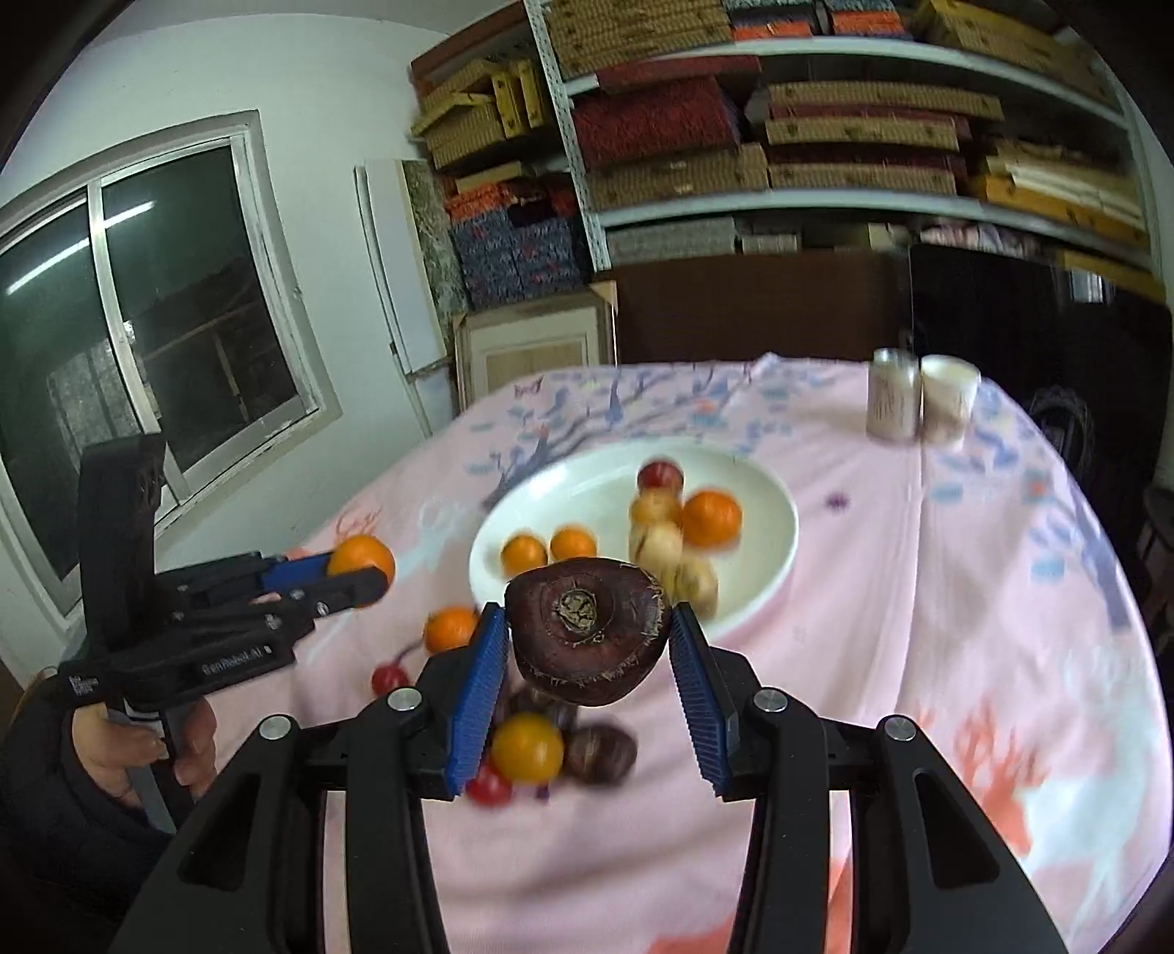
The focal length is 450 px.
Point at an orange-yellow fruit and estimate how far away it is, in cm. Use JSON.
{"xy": [711, 514], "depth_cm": 32.1}
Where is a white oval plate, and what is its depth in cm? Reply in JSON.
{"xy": [588, 488], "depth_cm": 44.1}
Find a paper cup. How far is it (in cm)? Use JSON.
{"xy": [947, 379], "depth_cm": 34.1}
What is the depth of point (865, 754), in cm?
6.3
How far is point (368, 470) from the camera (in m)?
1.423
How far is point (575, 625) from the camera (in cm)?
11.3
